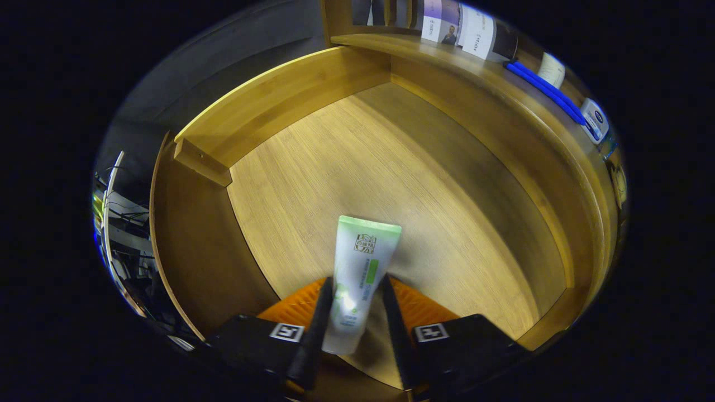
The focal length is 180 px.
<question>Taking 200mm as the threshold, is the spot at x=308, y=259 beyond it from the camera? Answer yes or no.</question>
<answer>No</answer>
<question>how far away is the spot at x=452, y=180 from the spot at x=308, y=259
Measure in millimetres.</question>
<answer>I'd say 173mm.</answer>
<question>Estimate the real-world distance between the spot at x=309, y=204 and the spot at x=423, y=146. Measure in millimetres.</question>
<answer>They're about 147mm apart.</answer>
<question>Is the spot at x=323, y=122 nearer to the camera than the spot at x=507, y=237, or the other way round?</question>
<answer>It looks like the spot at x=507, y=237 is nearer.</answer>
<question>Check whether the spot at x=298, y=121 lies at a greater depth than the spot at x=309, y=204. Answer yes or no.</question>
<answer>Yes</answer>
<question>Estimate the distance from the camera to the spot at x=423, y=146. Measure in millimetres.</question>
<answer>The camera is 193mm from the spot at x=423, y=146.</answer>
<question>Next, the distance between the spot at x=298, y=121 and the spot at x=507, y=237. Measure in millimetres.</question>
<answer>They're about 308mm apart.</answer>
